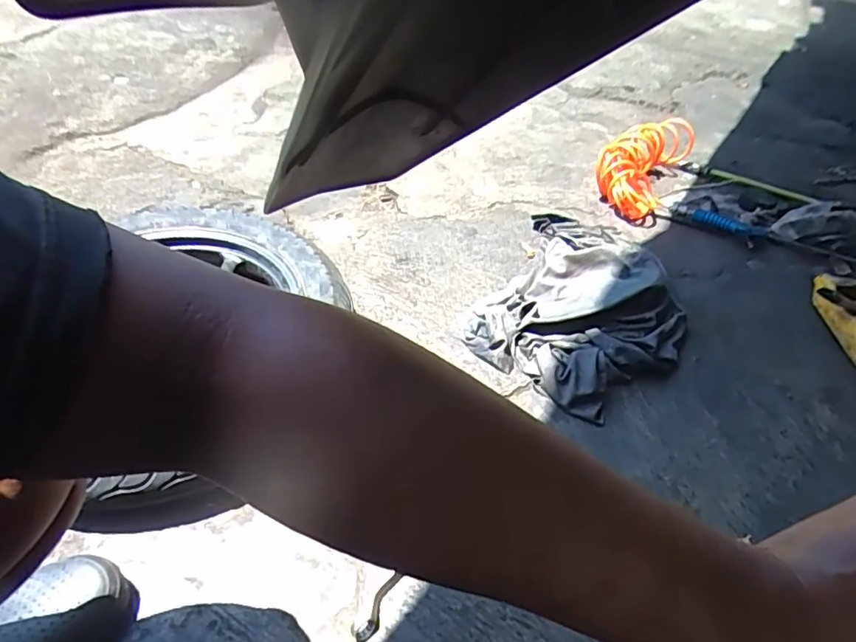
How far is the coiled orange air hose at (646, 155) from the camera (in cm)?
125.4
